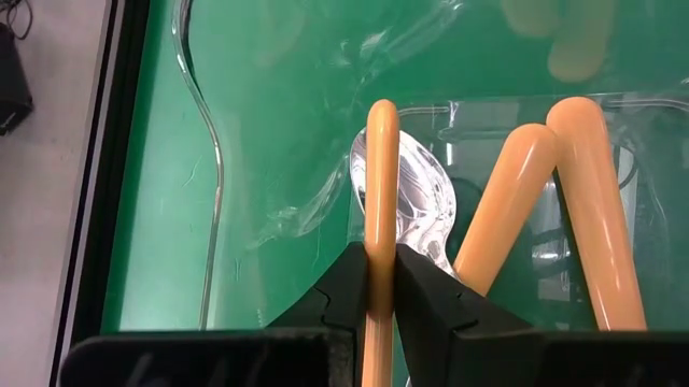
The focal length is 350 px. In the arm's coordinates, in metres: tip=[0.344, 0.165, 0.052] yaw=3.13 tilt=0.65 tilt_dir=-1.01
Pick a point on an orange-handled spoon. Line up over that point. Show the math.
Orange-handled spoon: pixel (383, 119)
Where the gripper would land: (415, 258)
Offset right in the picture: about 0.009 m (measured parallel to the ground, though from here the point appears left of the landing spot)
Offset up in the picture: about 0.038 m
Picture right, in the arm's axes = (cos(yaw), sin(yaw)) = (cos(3.13), sin(3.13)) = (-1.000, 0.012)
Picture up, in the arm's axes = (-sin(yaw), cos(yaw)) = (-0.012, -1.000)
Move = offset right * picture right + offset up * picture up = 0.009 * (-1.000, 0.012) + 0.038 * (-0.012, -1.000) = (-0.009, -0.038) m
New position = tip + move = (0.344, 0.165) + (-0.009, -0.038) = (0.335, 0.127) m
Distance to move = sqrt((-0.009)^2 + (-0.038)^2) = 0.039 m
Already lined up (within 0.02 m)? 0.039 >= 0.02, so no
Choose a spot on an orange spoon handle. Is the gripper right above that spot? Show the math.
Orange spoon handle: pixel (524, 166)
Where the gripper would land: (415, 258)
Offset right in the picture: about 0.047 m
Offset up in the picture: about 0.035 m
Picture right, in the arm's axes = (cos(yaw), sin(yaw)) = (cos(3.13), sin(3.13)) = (-1.000, 0.012)
Picture up, in the arm's axes = (-sin(yaw), cos(yaw)) = (-0.012, -1.000)
Move = offset right * picture right + offset up * picture up = 0.047 * (-1.000, 0.012) + 0.035 * (-0.012, -1.000) = (-0.047, -0.034) m
New position = tip + move = (0.344, 0.165) + (-0.047, -0.034) = (0.297, 0.131) m
Distance to move = sqrt((-0.047)^2 + (-0.034)^2) = 0.058 m
Lined up (within 0.02 m)? 0.058 >= 0.02, so no
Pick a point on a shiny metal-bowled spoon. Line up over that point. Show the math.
Shiny metal-bowled spoon: pixel (426, 202)
Where the gripper would land: (415, 258)
Offset right in the picture: about 0.010 m
Offset up in the picture: about 0.022 m
Picture right, in the arm's axes = (cos(yaw), sin(yaw)) = (cos(3.13), sin(3.13)) = (-1.000, 0.012)
Picture up, in the arm's axes = (-sin(yaw), cos(yaw)) = (-0.012, -1.000)
Move = offset right * picture right + offset up * picture up = 0.010 * (-1.000, 0.012) + 0.022 * (-0.012, -1.000) = (-0.010, -0.022) m
New position = tip + move = (0.344, 0.165) + (-0.010, -0.022) = (0.334, 0.143) m
Distance to move = sqrt((-0.010)^2 + (-0.022)^2) = 0.024 m
Already lined up (within 0.02 m)? 0.024 >= 0.02, so no
